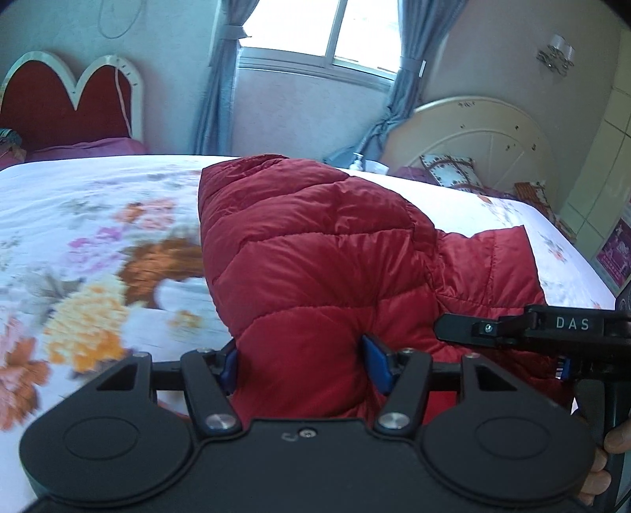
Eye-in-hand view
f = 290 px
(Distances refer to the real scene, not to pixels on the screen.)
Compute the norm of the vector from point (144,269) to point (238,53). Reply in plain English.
The vector from point (144,269) to point (238,53) has a length of 1.10 m.
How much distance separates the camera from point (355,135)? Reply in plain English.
Point (355,135) lies at roughly 1.44 m from the camera.
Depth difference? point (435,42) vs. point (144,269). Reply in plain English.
How much farther point (435,42) is than point (144,269) from the camera: 0.73 m.
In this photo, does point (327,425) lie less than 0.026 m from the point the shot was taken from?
no
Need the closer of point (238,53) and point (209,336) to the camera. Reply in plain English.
When point (238,53) and point (209,336) are compared by distance to the camera, the closer is point (209,336).
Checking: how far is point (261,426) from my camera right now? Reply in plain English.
The distance between the camera and point (261,426) comes out to 0.06 m.
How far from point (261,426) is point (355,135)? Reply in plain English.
Point (355,135) and point (261,426) sit about 1.58 m from each other.
